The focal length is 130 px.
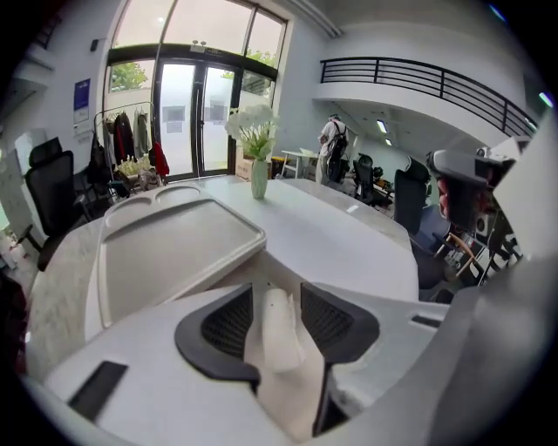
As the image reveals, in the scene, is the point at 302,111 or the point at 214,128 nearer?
the point at 214,128

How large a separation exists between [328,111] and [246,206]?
18.070 feet

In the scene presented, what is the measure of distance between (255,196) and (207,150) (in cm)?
302.9

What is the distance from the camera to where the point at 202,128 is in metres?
2.226

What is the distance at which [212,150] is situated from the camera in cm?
263.5

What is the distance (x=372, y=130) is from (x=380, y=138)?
570 mm

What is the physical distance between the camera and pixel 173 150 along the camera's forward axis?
208.1 cm

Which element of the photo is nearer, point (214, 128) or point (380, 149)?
point (214, 128)

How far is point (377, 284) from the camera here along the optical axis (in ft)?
0.596

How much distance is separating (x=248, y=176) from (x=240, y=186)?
2.411 metres

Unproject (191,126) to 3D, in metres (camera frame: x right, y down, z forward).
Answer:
(-1.779, -1.940, 2.052)

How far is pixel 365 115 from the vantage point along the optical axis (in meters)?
3.753

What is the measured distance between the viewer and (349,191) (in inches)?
159.07

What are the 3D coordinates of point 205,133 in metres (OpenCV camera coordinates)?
(-1.583, -1.905, 2.327)

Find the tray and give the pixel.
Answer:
(175, 253)

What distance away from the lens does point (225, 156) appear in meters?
2.929

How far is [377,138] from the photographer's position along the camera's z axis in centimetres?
518.2

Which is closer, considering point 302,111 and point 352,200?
point 352,200
